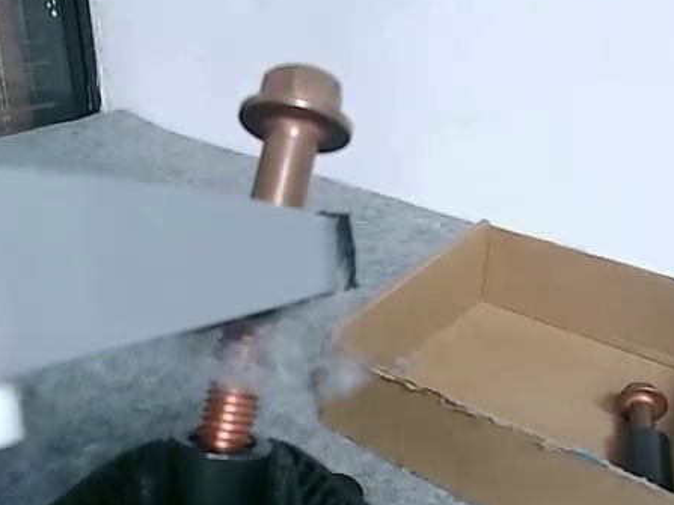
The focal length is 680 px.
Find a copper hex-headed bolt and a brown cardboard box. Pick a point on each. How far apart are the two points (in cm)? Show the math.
Copper hex-headed bolt: pixel (643, 403), depth ≈ 30.2 cm
Brown cardboard box: pixel (501, 350), depth ≈ 36.2 cm
Difference in the image plane ≈ 4.6 cm
Depth difference = 36.2 - 30.2 = 6.0 cm
Total distance = √(difference in the image plane² + depth difference²) = √(4.6² + 6.0²) = 7.6 cm
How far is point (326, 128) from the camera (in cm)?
12.8
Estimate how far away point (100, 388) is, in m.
0.34
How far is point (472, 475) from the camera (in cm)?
26.6
